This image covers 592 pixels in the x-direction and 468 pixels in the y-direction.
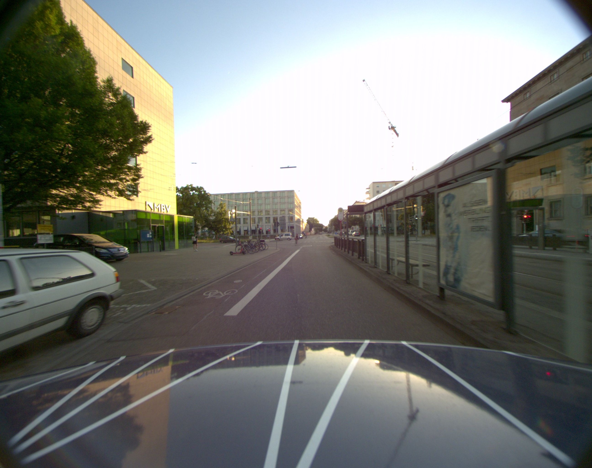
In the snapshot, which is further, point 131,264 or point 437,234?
point 131,264

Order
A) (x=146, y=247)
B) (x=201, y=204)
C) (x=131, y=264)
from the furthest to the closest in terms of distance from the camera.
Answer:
(x=201, y=204)
(x=146, y=247)
(x=131, y=264)

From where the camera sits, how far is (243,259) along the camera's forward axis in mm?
14041

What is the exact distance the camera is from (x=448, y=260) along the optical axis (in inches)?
144

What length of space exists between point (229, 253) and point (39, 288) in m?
15.3

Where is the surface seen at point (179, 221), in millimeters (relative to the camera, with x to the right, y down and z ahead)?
(-13296, -1642, 23494)

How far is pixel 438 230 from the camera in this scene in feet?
12.8

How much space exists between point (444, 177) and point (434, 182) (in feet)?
1.09

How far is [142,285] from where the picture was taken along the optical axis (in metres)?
7.07

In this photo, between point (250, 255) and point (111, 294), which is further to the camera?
point (250, 255)

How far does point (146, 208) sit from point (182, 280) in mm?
21984

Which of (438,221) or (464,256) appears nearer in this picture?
(464,256)

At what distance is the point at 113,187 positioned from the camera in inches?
428

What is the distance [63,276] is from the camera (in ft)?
10.6

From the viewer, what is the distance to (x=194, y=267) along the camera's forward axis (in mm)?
10639

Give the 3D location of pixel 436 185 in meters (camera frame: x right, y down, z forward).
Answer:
(2.68, -0.98, 4.00)

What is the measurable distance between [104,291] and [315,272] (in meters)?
6.77

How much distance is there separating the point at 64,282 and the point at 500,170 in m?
7.08

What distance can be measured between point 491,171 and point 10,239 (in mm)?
30228

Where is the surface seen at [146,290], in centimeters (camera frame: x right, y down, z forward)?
(-469, 169, 647)

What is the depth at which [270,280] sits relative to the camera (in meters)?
7.60

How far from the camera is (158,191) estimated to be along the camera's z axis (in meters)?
26.4

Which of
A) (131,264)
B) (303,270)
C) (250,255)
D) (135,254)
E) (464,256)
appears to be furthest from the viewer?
(135,254)
